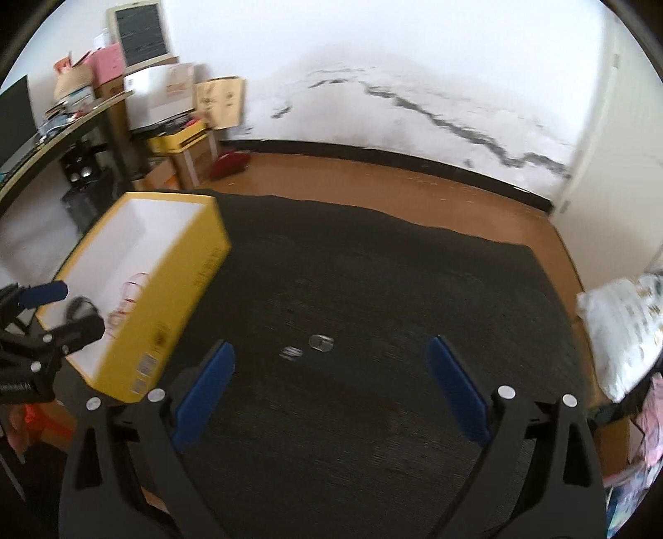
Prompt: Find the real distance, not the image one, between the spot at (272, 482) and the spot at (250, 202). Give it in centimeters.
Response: 49.8 cm

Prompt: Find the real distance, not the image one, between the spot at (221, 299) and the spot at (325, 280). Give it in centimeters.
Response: 16.1 cm

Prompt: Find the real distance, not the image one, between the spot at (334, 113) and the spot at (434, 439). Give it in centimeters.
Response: 158.5 cm

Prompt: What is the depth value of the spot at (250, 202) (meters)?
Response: 0.505 m

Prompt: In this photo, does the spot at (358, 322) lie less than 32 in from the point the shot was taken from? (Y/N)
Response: Y

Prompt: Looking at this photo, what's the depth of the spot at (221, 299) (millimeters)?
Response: 352 mm

